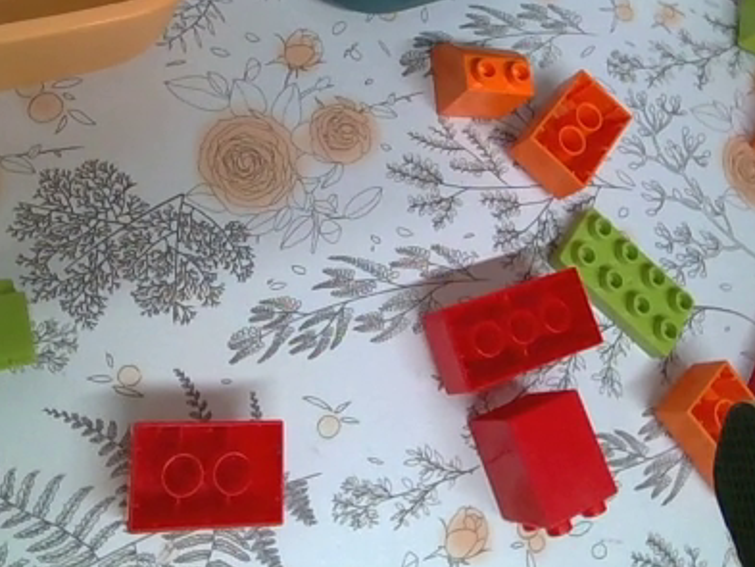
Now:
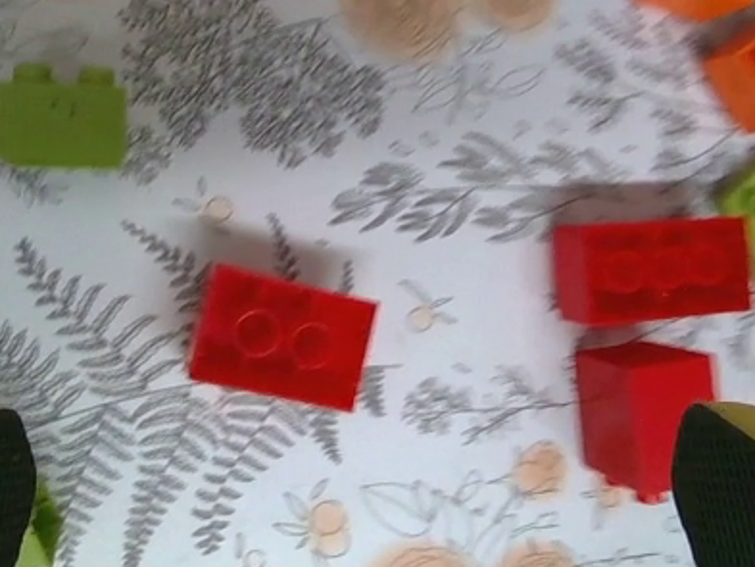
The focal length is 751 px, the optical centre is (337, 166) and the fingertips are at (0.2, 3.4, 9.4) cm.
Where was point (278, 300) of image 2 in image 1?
[195, 441]
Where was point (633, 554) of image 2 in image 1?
out of view
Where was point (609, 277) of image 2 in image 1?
[476, 348]
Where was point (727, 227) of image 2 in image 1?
[563, 280]
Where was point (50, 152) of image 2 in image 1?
out of view
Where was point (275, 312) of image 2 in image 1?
[194, 452]
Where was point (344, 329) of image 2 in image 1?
[259, 451]
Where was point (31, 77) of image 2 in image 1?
out of view
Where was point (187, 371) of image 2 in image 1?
[128, 528]
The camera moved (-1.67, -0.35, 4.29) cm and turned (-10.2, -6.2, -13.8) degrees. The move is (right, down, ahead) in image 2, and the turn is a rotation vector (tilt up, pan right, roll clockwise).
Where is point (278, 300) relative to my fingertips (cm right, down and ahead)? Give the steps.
Same point in image 1: (195, 441)
Lens distortion: small
With the camera's turn undone = (195, 441) rotated by (10.2, 6.2, 13.8) degrees = (239, 266)
Parallax in x = 239 - 278 = -39 px
Pixels from centre = 239 - 337 = -98 px
Depth = (focal length * move right - pixels from centre * move ahead) / parallax = (751 * (-1.67) - (-98) * 4.29) / (-39) = (-1254.17 - (-420.42)) / (-39) = -833.75 / (-39) = 21.4 cm
Right of the camera = (x - centre x) * depth / focal length = (278 - 337) * 21.4 / 751 = -1.7 cm
Down from the camera = (y - centre y) * depth / focal length = (300 - 166) * 21.4 / 751 = 3.8 cm
Offset = (right, down, depth) - fingertips = (-1.7, 3.8, 21.4) - (0.2, 3.4, 9.4) = (-1.9, 0.4, 12.0) cm
Is that point where the fingertips would close? no
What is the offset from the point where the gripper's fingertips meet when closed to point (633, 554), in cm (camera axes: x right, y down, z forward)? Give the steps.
Same point in image 1: out of view, so can't triangulate
Depth by eye ~ 25.3 cm
Right of the camera ~ 10.1 cm
Down from the camera ~ 13.2 cm
Offset = (right, down, depth) - fingertips = (10.1, 13.2, 25.3) - (0.2, 3.4, 9.4) = (9.9, 9.8, 15.9) cm
Is that point where the fingertips would close? no
